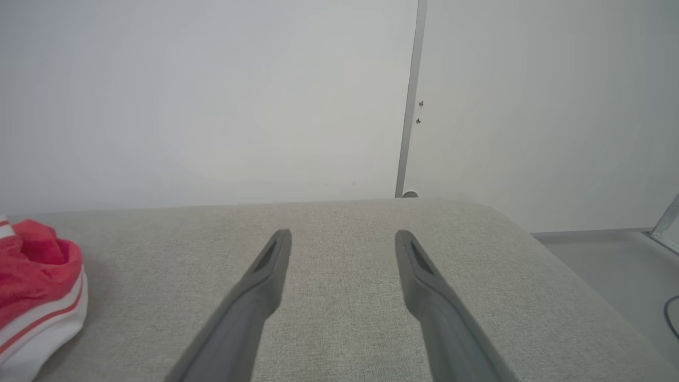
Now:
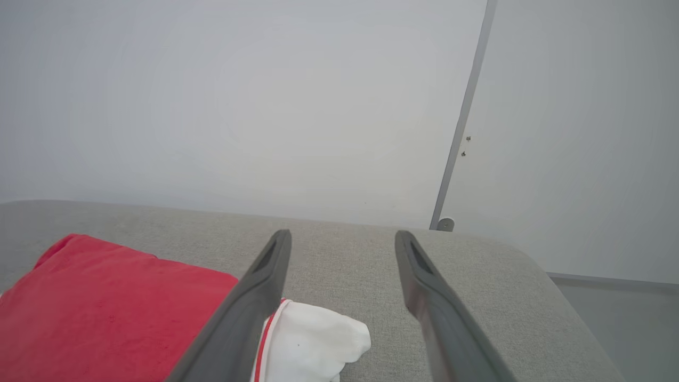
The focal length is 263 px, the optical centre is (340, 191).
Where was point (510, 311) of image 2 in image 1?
[489, 257]
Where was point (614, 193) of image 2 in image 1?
[559, 146]
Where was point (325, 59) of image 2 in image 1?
[260, 21]
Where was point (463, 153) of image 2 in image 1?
[417, 120]
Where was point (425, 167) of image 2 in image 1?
[381, 136]
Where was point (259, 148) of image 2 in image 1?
[196, 132]
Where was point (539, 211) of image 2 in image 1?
[495, 172]
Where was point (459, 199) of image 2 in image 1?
[419, 169]
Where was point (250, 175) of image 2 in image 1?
[190, 165]
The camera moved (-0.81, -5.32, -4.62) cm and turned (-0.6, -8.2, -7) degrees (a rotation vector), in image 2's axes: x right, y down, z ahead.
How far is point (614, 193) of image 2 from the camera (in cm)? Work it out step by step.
In image 1: (559, 146)
Lens distortion: too large to triangulate
Depth by eye: about 63.8 cm
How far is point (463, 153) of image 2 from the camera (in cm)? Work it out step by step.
In image 1: (417, 120)
Lens distortion: small
Without the rotation = (417, 120) rotated by (0.6, 8.2, 7) degrees = (469, 126)
Shift in y = 126 - 153 = -27 px
Pixels from centre = 126 - 191 = -65 px
Depth = (focal length * move down - pixels from centre * move ahead) / shift = (263 * (-5.32) - (-65) * (-4.62)) / (-27) = (-1399.16 - 300.3) / (-27) = -1699.46 / (-27) = 62.9 cm
